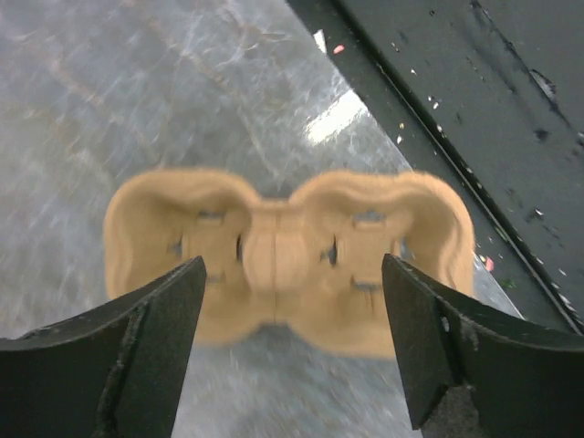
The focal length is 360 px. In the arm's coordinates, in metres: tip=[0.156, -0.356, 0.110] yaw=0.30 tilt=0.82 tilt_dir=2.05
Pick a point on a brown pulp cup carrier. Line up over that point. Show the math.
Brown pulp cup carrier: at (295, 260)
Spot straight below the gripper: (313, 245)
Gap right in the image ≈ -0.010 m
Gap up in the image ≈ -0.007 m
Image right, in the arm's axes = (cos(yaw), sin(yaw)) = (cos(0.30), sin(0.30)) = (0.955, 0.296)
Image up, in the arm's axes = (-sin(yaw), cos(yaw)) = (-0.296, 0.955)
Move = gap right × image right + gap up × image up = -0.010 × (0.955, 0.296) + (-0.007) × (-0.296, 0.955) = (-0.007, -0.010) m
Target = tip + move = (0.156, -0.356) + (-0.007, -0.010) = (0.149, -0.366) m
Length of the move = √((-0.007)² + (-0.010)²) = 0.012 m
Lined up before the move (within 0.02 m)? 0.012 < 0.02, so yes
